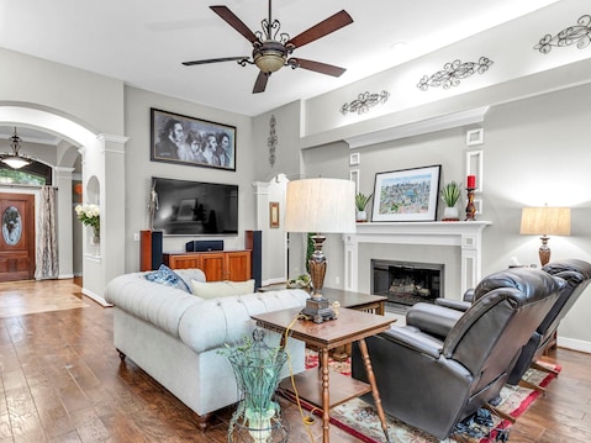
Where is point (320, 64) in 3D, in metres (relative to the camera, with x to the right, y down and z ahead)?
(0.22, -1.46, 3.59)

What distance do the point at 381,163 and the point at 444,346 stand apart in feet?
12.6

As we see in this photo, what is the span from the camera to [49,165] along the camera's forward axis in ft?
26.5

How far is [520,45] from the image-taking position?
4276 mm

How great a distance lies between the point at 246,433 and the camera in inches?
78.7

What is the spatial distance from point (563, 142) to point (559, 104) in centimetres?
39

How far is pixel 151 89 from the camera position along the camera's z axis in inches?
232

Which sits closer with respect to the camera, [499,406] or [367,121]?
[499,406]

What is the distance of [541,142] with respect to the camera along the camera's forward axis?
13.6 feet

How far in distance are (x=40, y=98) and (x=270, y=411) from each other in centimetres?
500

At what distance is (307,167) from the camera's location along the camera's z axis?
255 inches

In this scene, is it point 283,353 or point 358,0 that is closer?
point 283,353

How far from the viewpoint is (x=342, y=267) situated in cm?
588

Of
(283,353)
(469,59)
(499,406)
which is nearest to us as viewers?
(283,353)

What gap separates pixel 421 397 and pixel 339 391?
435mm

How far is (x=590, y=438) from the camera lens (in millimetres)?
2238

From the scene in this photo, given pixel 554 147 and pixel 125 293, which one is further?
pixel 554 147

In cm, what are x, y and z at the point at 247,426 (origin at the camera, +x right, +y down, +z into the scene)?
(-23, 99, 174)

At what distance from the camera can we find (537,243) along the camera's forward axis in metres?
4.12

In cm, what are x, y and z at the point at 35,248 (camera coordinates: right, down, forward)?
(-586, 61, 788)

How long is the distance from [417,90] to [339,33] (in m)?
1.34

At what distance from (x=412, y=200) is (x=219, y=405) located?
383 centimetres

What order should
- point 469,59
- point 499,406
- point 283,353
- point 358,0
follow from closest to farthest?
point 283,353
point 499,406
point 358,0
point 469,59
